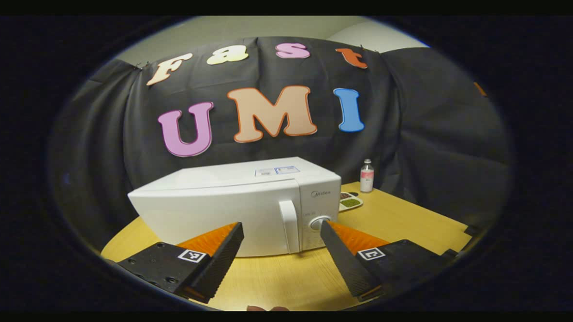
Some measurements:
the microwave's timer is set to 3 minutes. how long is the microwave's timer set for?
it's set for 3 minutes.
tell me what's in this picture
a gripper's two fingers reach toward a white appliance on a table, with a bottle off to the right and colourful letters on a dark cloth behind.
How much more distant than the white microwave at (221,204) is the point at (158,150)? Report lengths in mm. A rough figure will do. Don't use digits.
Three hundred forty-five millimetres
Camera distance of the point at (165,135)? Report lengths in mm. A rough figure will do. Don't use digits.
Five hundred forty-one millimetres
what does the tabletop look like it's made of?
it looks like light-coloured wood.
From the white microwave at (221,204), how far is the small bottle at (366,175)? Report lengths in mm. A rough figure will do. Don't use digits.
Five hundred seventy-nine millimetres
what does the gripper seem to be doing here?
it seems to be reaching for the knob on the front of the microwave, maybe to turn it.
